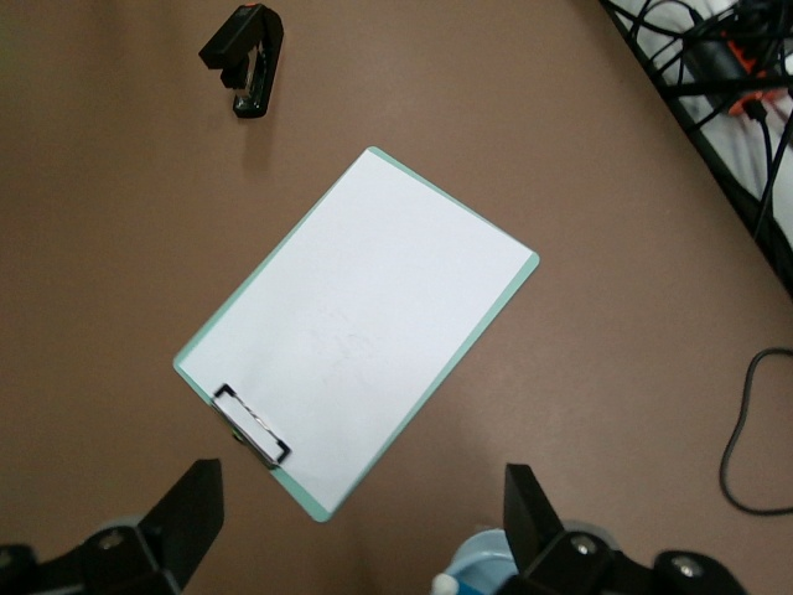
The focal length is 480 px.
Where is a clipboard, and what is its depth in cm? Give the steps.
Pixel: (337, 340)
Opposite edges: (248, 443), (451, 197)
Size in the image = √((451 − 248)² + (443 − 197)²) = 319 px
Physical size ≈ 30.4 cm
Depth = focal length × physical size ÷ size in the image = 480 × 30.4 ÷ 319 = 45.7 cm
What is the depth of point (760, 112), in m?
0.443
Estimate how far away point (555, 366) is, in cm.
41.5
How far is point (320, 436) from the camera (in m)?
0.430
